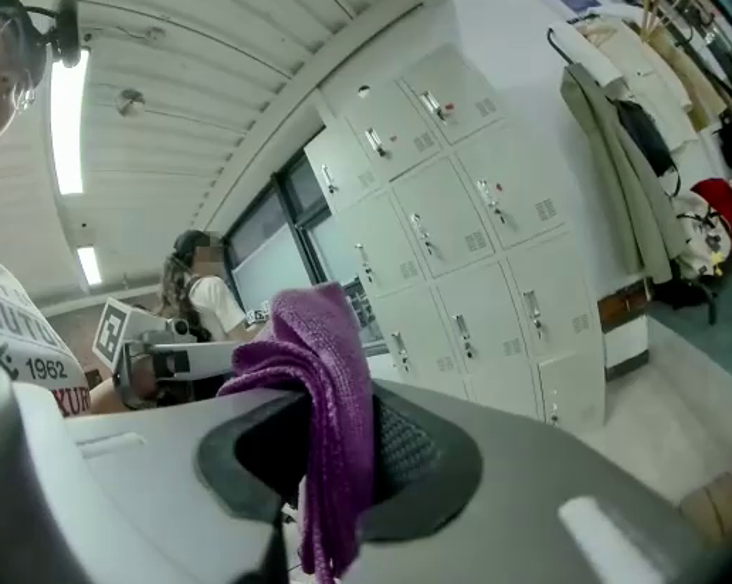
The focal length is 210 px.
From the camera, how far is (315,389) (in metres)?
0.081

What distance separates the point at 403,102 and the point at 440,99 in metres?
0.168

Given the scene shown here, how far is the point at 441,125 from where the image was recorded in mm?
733

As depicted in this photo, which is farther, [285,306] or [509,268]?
[509,268]

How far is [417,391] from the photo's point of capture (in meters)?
0.091

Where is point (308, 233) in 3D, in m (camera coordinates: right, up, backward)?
(-0.678, 0.697, -2.408)

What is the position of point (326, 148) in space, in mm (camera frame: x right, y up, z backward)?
(-195, 755, -965)

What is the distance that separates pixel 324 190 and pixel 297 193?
5.185 feet

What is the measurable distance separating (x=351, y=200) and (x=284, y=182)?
6.329 feet

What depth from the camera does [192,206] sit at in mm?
2538

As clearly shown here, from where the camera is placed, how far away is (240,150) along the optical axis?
1993mm

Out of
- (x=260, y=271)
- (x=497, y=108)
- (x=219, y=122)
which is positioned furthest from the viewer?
(x=260, y=271)

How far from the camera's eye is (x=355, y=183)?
0.952m

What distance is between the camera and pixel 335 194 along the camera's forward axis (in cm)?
100.9

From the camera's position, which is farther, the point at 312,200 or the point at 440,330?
the point at 312,200

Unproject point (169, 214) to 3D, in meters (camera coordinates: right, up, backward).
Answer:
(-3.037, 1.157, -2.407)

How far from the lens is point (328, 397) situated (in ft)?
0.259

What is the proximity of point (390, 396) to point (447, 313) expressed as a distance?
35.58 inches

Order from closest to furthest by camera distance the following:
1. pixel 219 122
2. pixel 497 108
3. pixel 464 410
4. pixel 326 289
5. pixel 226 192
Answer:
pixel 464 410, pixel 326 289, pixel 497 108, pixel 219 122, pixel 226 192

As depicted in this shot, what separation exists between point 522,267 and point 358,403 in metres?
0.923

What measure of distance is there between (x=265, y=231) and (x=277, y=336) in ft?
9.905

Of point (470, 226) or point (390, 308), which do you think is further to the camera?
point (390, 308)

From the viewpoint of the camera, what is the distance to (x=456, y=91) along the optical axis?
26.05 inches
